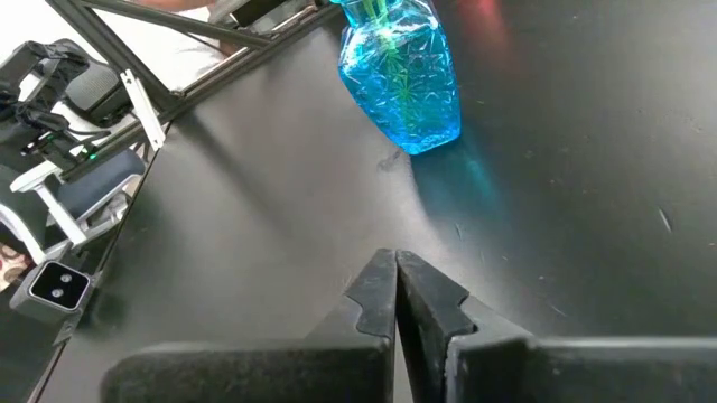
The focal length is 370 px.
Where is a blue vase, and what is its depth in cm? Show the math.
Position in the image: (397, 74)
Edge pixels: (342, 80), (453, 69)
Apparent span = sqrt((453 - 342)^2 + (80 - 69)^2) = 112 px
True span: about 6.9 cm
Depth = focal length * true span / apparent span = 370 * 6.9 / 112 = 22.8 cm
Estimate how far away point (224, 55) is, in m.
0.722
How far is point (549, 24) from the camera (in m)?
0.324
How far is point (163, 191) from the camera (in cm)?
48.1
